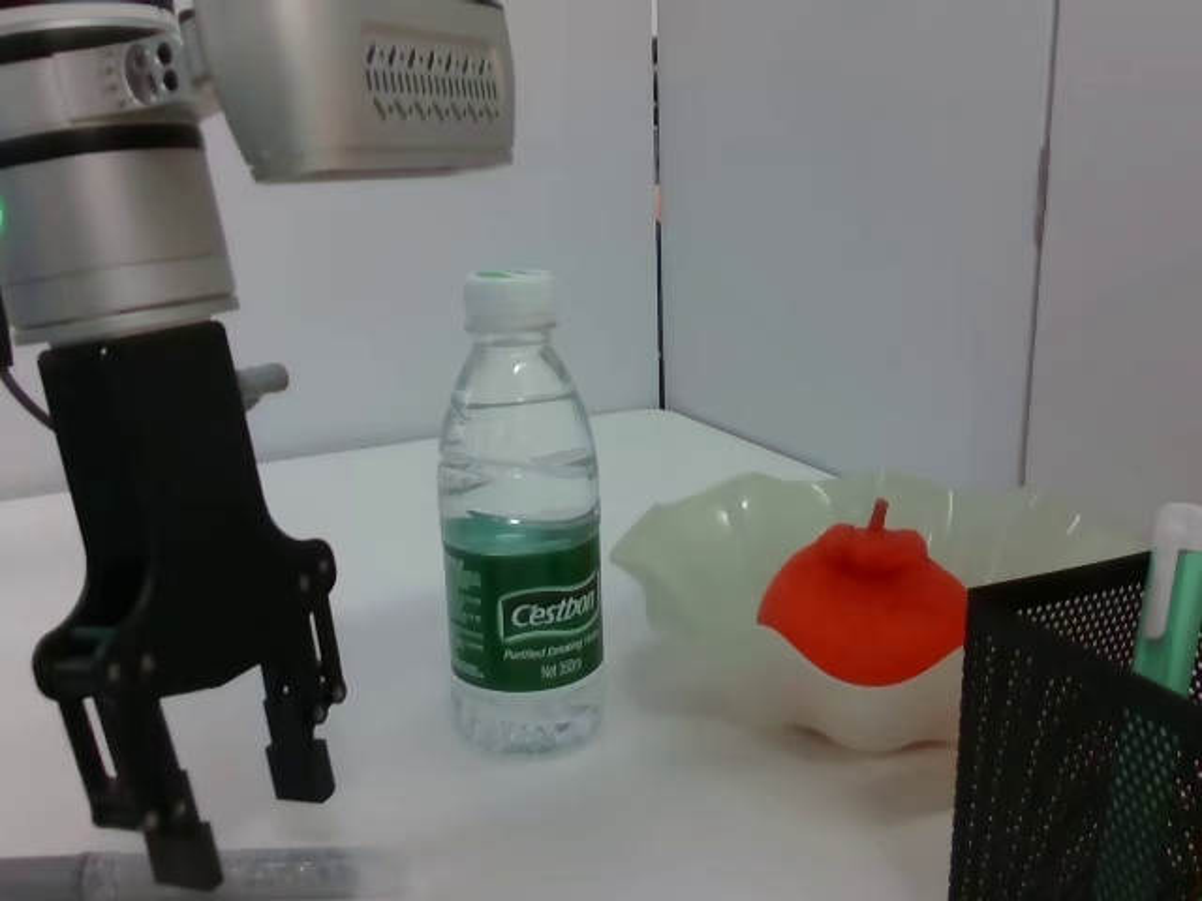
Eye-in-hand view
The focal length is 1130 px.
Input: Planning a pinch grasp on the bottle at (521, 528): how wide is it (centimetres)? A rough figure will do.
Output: 6 cm or so.
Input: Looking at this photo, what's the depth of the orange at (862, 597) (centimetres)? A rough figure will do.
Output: 43 cm or so.
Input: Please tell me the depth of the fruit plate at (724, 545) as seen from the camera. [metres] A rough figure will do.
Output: Its depth is about 0.54 m.
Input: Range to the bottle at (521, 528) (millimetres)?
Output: It's roughly 400 mm from the lens.
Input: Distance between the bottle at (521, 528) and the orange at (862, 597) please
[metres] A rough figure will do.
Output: They're about 0.13 m apart.
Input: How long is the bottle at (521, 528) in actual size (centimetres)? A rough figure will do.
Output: I'd say 18 cm.
